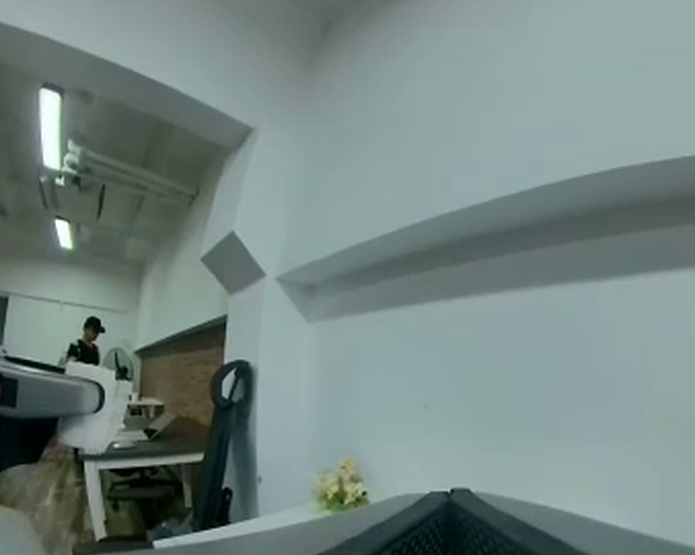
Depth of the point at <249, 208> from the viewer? Around 47.5 inches.
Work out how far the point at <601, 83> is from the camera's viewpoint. Around 17.5 inches.
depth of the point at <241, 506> Around 40.6 inches.
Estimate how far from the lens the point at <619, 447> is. Around 14.7 inches.
